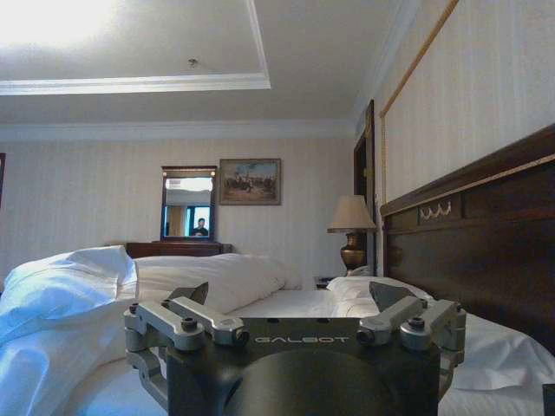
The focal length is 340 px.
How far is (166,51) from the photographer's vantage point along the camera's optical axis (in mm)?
3048

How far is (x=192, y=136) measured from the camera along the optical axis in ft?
14.805

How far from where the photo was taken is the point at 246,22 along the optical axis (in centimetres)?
264.0

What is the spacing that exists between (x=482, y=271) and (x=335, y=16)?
6.655ft

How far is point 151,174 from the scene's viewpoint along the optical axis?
4.506 m

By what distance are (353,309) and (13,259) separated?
5.060m

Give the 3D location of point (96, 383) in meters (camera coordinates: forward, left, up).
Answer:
(0.756, 0.397, -0.390)

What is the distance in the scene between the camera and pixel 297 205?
4313mm

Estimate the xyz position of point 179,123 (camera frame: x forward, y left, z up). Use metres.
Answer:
(4.516, 1.244, 1.162)

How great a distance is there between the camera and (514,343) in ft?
2.471

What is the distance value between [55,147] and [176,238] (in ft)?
7.117

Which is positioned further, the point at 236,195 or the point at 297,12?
the point at 236,195

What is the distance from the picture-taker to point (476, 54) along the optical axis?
4.187 ft

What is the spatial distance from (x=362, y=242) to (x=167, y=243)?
2167 millimetres

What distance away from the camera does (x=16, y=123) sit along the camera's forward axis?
4.628 metres

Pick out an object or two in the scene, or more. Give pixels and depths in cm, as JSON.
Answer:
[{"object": "headboard", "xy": [486, 233], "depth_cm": 112.7}, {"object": "heaped duvet", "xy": [79, 287], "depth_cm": 79.8}]

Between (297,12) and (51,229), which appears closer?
(297,12)

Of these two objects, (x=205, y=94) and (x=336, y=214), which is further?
(x=205, y=94)
